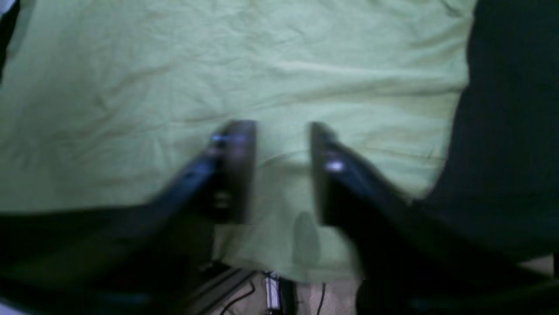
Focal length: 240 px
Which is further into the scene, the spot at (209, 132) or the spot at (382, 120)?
the spot at (209, 132)
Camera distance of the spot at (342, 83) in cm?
24.6 centimetres or so.
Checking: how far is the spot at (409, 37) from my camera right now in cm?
24.0 centimetres, roughly.
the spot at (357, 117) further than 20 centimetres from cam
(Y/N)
Y.
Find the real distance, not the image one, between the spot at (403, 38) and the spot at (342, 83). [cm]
About 7.6 centimetres apart.
